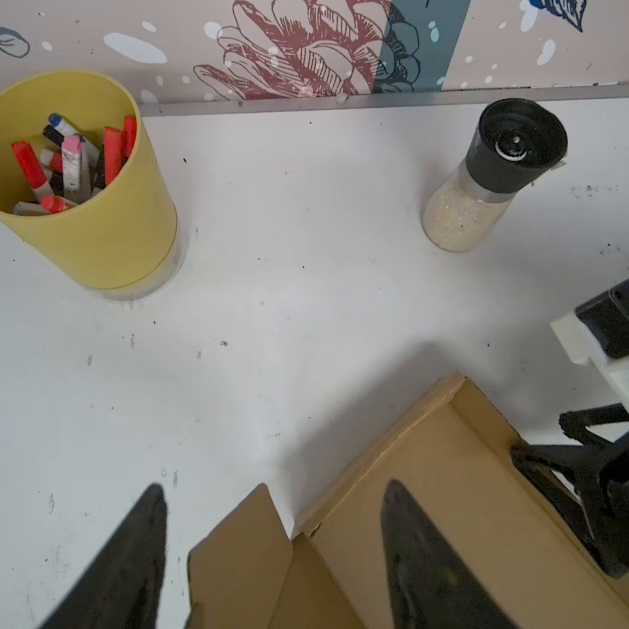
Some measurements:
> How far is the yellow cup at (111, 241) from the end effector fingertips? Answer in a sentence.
The distance separating the yellow cup at (111, 241) from the fingertips is 0.227m.
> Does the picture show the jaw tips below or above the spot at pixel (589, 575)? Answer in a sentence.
The jaw tips appear above the spot at pixel (589, 575) in the picture.
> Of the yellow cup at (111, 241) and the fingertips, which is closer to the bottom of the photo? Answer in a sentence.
The fingertips are nearer the bottom of the photo than the yellow cup at (111, 241).
